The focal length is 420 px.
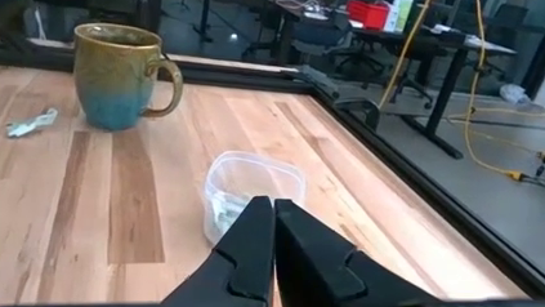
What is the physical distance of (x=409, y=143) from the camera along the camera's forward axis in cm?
316.8

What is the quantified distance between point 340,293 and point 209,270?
2.1 cm

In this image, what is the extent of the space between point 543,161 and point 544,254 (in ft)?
4.383

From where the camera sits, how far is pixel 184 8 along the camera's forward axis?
3640mm

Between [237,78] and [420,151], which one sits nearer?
[237,78]

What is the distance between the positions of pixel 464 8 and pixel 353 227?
392.3 centimetres

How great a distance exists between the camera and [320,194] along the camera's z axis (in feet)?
1.571

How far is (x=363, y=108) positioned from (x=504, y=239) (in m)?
0.335

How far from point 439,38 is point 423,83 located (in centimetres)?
101.9

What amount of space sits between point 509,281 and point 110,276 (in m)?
0.361

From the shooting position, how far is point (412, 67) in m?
3.888

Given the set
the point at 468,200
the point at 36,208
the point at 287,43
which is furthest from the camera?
the point at 287,43

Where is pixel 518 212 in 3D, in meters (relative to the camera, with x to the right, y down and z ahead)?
(1.424, 0.339, 2.538)

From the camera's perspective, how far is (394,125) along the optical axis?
3462 mm

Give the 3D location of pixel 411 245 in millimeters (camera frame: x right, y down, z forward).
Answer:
(137, 91, 428)

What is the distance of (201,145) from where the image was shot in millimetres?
523

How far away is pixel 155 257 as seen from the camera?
1.075 ft

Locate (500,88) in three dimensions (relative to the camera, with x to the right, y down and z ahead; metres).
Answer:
(2.470, -0.713, 4.706)

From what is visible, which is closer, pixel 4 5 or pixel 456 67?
pixel 4 5

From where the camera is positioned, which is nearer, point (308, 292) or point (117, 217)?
point (308, 292)

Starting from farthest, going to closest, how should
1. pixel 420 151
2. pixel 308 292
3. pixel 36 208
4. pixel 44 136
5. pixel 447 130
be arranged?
pixel 447 130 > pixel 420 151 > pixel 44 136 > pixel 36 208 > pixel 308 292

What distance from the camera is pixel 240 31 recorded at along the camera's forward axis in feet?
11.979

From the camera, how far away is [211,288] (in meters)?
0.061
